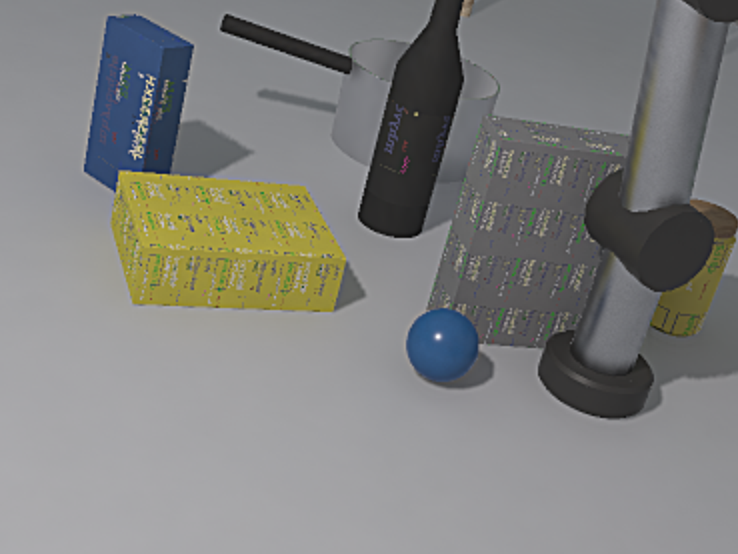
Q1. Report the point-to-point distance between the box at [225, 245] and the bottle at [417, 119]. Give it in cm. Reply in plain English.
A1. The straight-line distance between the box at [225, 245] and the bottle at [417, 119] is 29.1 cm.

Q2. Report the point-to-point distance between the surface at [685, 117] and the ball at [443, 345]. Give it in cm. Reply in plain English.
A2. The straight-line distance between the surface at [685, 117] and the ball at [443, 345] is 29.0 cm.

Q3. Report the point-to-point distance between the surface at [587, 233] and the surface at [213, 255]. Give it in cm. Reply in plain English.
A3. The straight-line distance between the surface at [587, 233] and the surface at [213, 255] is 35.6 cm.

